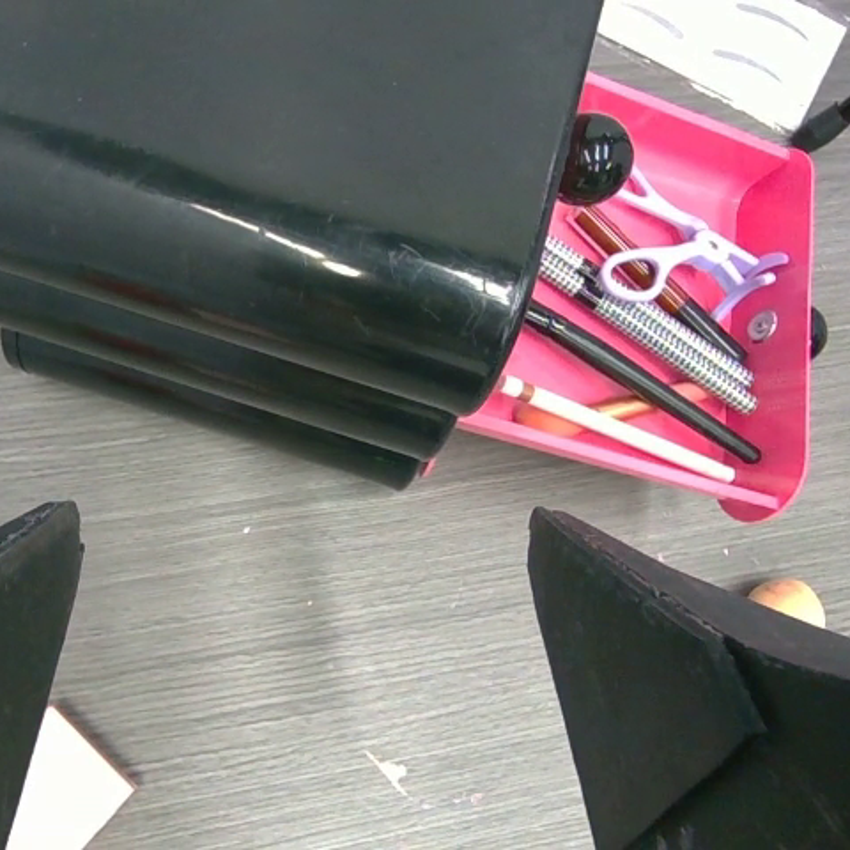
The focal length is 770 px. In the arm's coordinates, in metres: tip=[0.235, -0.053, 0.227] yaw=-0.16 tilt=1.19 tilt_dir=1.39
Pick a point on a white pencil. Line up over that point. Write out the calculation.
White pencil: at (631, 434)
Spot straight below the gripper: (277, 611)
Error right in the image ≈ 0.145 m
Error up in the image ≈ 0.068 m
Image right, in the arm's axes = (cos(yaw), sin(yaw)) = (cos(-0.16), sin(-0.16)) = (0.987, -0.159)
Image up, in the arm's axes = (-sin(yaw), cos(yaw)) = (0.159, 0.987)
Move = error right × image right + error up × image up = 0.145 × (0.987, -0.159) + 0.068 × (0.159, 0.987) = (0.154, 0.044) m
Target = tip + move = (0.235, -0.053) + (0.154, 0.044) = (0.389, -0.009) m
Length of the move = √(0.154² + 0.044²) = 0.160 m
Already lined up (within 0.02 m)? 0.160 ≥ 0.02, so no
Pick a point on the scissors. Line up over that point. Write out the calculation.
Scissors: at (709, 252)
Spot straight below the gripper: (277, 611)
Error right in the image ≈ 0.191 m
Error up in the image ≈ 0.154 m
Image right, in the arm's axes = (cos(yaw), sin(yaw)) = (cos(-0.16), sin(-0.16)) = (0.987, -0.159)
Image up, in the arm's axes = (-sin(yaw), cos(yaw)) = (0.159, 0.987)
Move = error right × image right + error up × image up = 0.191 × (0.987, -0.159) + 0.154 × (0.159, 0.987) = (0.213, 0.122) m
Target = tip + move = (0.235, -0.053) + (0.213, 0.122) = (0.448, 0.069) m
Length of the move = √(0.213² + 0.122²) = 0.245 m
Already lined up (within 0.02 m)? 0.245 ≥ 0.02, so no
